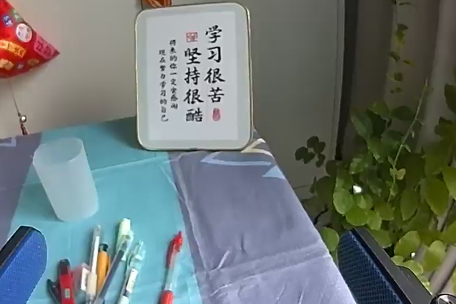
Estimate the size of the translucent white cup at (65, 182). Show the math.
Physical span ≈ 11.3 cm
Opposite edges: (54, 140), (76, 220)
Span in the image = √((76 − 54)² + (220 − 140)²) = 83 px
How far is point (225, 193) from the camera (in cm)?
46.9
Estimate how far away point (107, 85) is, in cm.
87.6
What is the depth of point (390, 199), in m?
0.57
